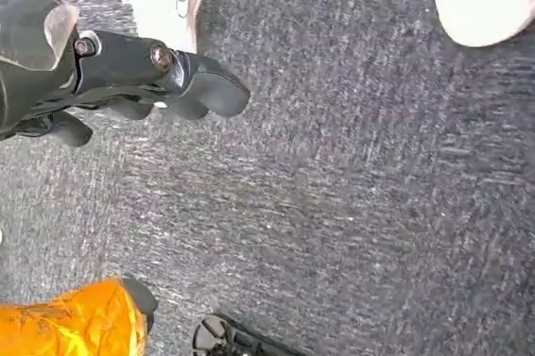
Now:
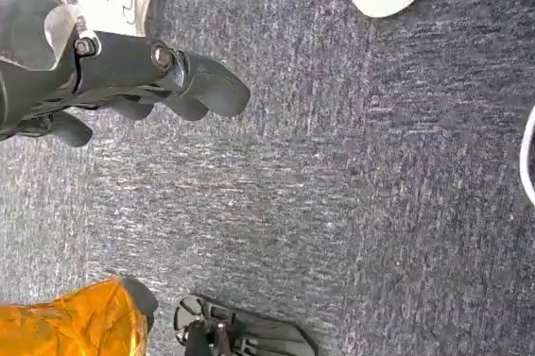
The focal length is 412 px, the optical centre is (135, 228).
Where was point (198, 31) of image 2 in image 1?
[256, 34]
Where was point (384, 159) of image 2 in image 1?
[451, 205]
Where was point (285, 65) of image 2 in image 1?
[351, 85]
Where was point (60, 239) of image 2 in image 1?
[79, 234]
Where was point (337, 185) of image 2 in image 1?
[392, 225]
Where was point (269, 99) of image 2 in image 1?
[327, 120]
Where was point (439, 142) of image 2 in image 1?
[519, 196]
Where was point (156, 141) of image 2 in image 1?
[194, 147]
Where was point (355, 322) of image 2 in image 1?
out of view
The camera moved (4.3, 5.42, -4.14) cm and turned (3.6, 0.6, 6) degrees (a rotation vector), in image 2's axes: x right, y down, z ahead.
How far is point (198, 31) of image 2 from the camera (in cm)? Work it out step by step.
Match in image 1: (256, 34)
Lens distortion: small
Without the rotation = (256, 34) rotated by (-3.6, -0.6, -6) degrees = (229, 54)
Parallax in x = 229 - 198 = 31 px
Pixels from centre = 229 - 135 = 94 px
Depth = (focal length * move right - pixels from centre * move ahead) / parallax = (412 * 4.3 - 94 * (-4.14)) / 31 = (1771.6 - (-389.16)) / 31 = 2160.76 / 31 = 69.7 cm
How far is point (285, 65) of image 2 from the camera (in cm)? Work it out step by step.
Match in image 1: (351, 85)
Lens distortion: small
Without the rotation = (351, 85) rotated by (-3.6, -0.6, -6) degrees = (327, 93)
Parallax in x = 327 - 285 = 42 px
Pixels from centre = 327 - 135 = 192 px
Depth = (focal length * move right - pixels from centre * move ahead) / parallax = (412 * 4.3 - 192 * (-4.14)) / 42 = (1771.6 - (-794.88)) / 42 = 2566.48 / 42 = 61.1 cm
